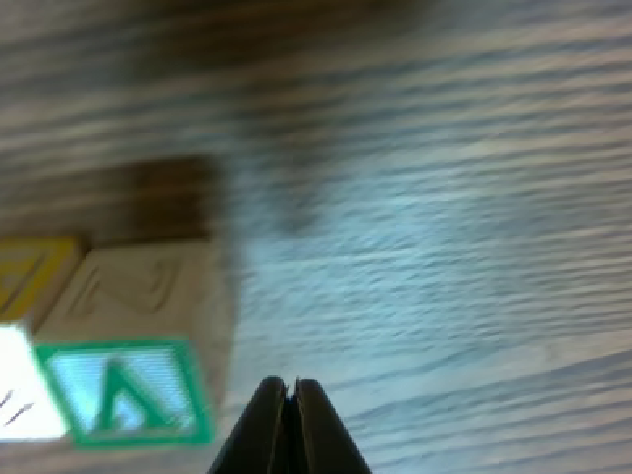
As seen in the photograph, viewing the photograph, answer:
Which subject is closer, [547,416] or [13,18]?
[13,18]

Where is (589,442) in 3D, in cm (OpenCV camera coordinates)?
(7.7, 5.8, 15.4)

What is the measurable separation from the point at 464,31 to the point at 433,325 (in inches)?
2.72

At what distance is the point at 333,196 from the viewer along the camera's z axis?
4.35 inches

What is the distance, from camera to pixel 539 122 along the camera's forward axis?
0.102 metres

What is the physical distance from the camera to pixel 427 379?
140mm

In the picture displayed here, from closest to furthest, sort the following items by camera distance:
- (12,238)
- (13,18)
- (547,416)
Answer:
(13,18), (12,238), (547,416)

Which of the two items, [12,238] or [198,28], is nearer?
[198,28]

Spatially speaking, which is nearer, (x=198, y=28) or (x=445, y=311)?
(x=198, y=28)

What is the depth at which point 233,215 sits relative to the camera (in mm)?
112

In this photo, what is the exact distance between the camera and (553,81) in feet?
0.322

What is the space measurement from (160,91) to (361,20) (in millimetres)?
39

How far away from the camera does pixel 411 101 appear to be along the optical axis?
10.0 cm

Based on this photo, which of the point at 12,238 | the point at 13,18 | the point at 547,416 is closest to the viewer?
the point at 13,18

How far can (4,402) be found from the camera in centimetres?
9.9

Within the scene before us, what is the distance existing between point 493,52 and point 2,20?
8.9cm

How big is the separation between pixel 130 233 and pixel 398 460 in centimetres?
10.3

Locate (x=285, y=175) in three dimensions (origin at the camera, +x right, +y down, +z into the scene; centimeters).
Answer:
(-0.6, -1.3, 10.8)

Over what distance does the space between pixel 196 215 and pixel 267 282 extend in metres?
0.023

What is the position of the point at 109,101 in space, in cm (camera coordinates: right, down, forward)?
(-4.0, -2.6, 9.8)

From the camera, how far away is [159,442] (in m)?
0.105

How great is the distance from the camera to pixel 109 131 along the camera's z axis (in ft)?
0.333

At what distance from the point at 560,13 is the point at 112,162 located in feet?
0.291
